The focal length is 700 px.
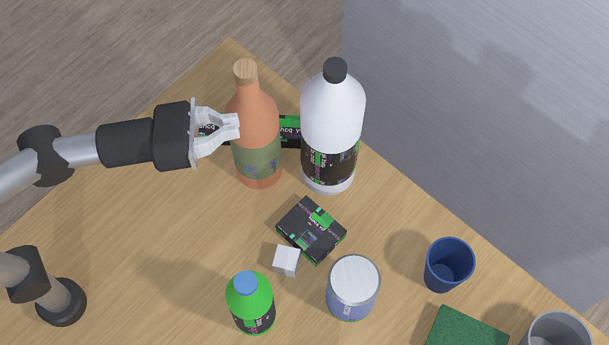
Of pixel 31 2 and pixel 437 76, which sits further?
pixel 31 2

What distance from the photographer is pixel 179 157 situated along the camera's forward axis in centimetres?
80.3

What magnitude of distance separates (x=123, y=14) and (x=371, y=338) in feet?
5.305

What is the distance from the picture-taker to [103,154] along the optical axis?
82.1 cm

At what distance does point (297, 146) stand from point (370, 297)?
0.313m

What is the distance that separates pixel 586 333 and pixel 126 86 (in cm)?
162.0

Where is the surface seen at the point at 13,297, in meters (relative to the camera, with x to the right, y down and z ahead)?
(-0.365, 0.157, 0.879)

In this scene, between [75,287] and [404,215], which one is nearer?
[75,287]

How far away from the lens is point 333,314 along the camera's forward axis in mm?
1040

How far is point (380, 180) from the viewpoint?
114.0cm

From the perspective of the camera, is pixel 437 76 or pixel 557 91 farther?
pixel 437 76

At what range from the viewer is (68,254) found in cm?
108.9

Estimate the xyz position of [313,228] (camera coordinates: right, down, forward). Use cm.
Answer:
(1.4, 8.5, 107.6)

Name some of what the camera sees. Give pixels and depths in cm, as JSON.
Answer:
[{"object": "bottle", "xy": [251, 302], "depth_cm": 90.2}, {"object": "block", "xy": [286, 260], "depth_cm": 104.8}]

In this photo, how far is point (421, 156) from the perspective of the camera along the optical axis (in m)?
1.858

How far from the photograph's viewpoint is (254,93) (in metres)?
0.908

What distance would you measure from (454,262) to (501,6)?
0.475 metres

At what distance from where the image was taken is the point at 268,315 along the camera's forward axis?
968mm
